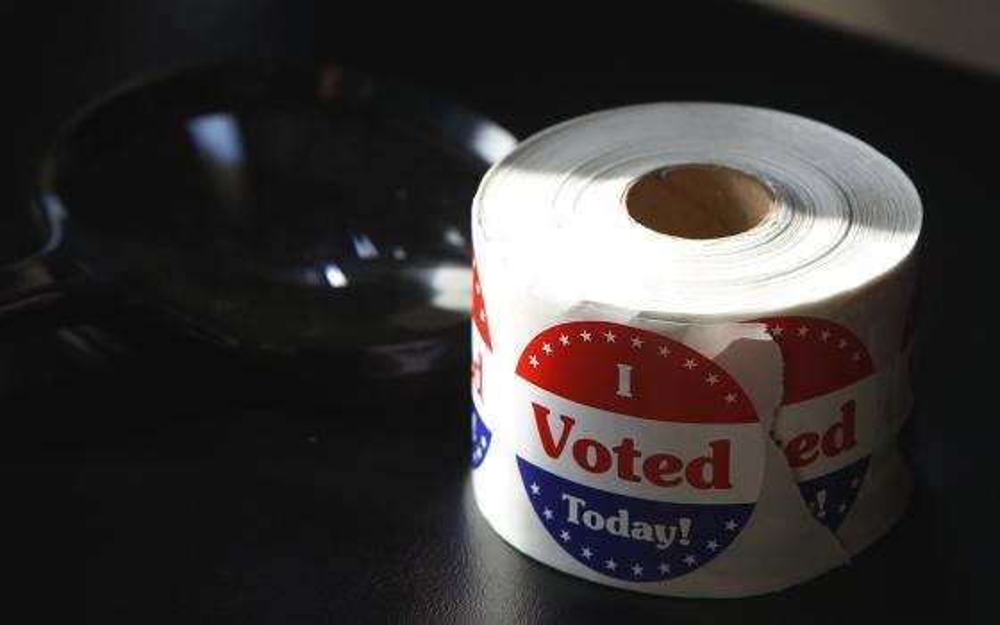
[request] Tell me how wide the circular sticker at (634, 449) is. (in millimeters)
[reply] 48 mm
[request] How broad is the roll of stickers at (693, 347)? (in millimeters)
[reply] 84 mm
